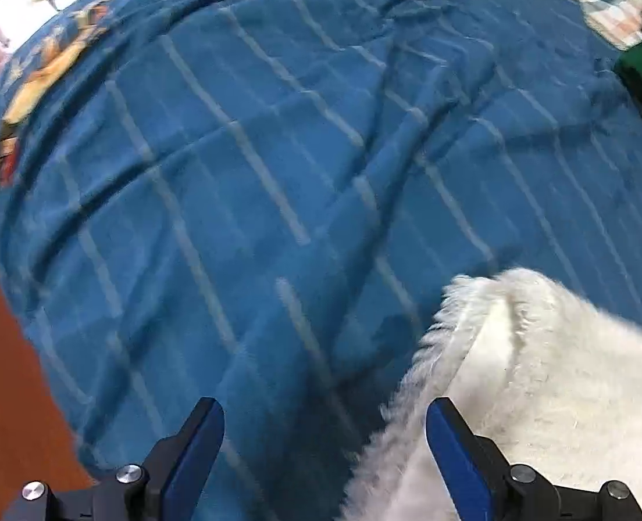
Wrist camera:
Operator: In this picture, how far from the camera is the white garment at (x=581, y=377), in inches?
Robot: Roughly 8.2 in.
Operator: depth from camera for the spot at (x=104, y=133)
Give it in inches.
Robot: Roughly 10.7 in.
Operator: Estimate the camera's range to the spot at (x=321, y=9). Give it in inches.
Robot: Roughly 12.8 in.
